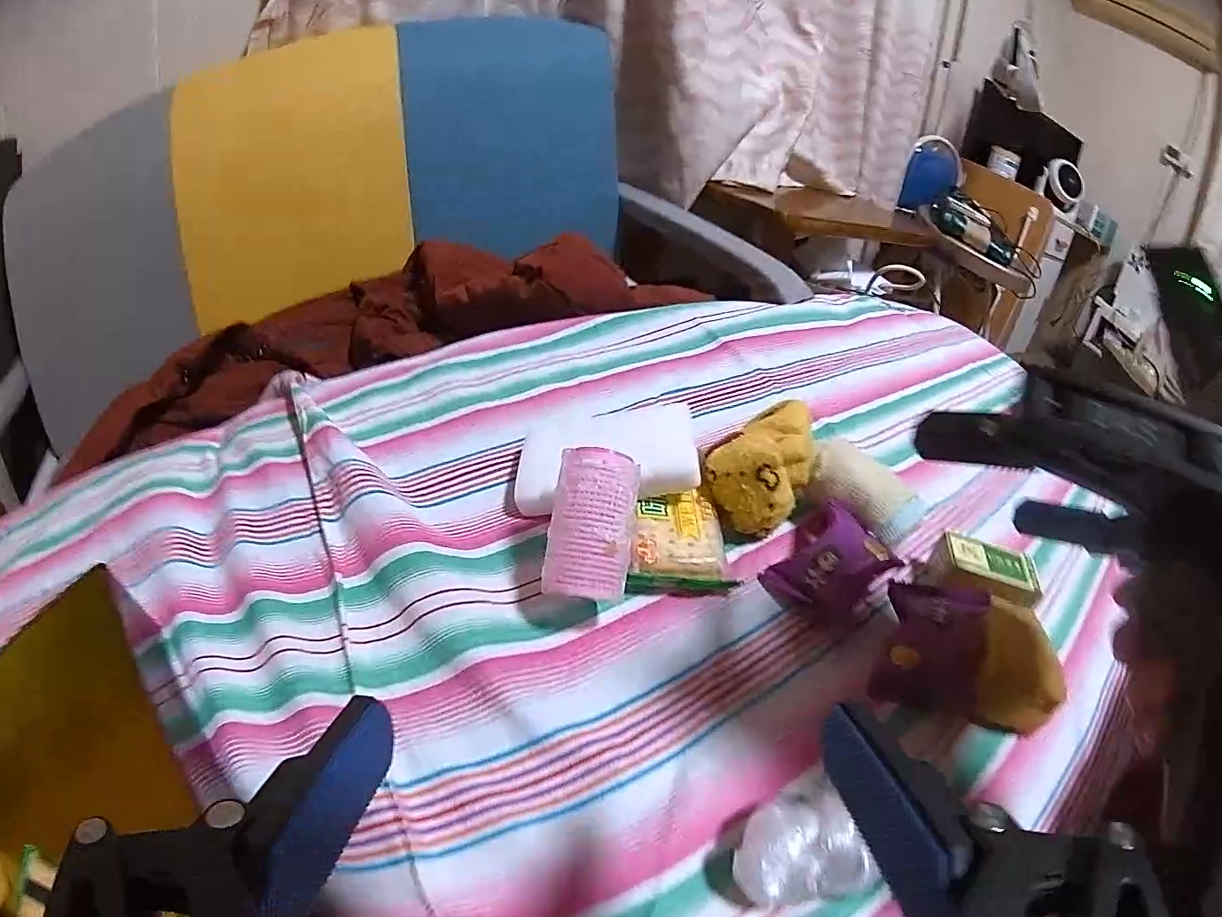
Q1. Which side of the tan sponge, right or left as the camera sees it, would you poke so that it slides farther from the pink roll?
A1. left

Q2. After a 180-degree roll of the camera about its lens axis, is the cream sock seen at (872,485) pictured to the right or left of the pink roll?
A2. left

Q3. If this photo were turned upside down, would the tan sponge show up to the left or right of the yellow sock seen at (761,472)?
A3. left

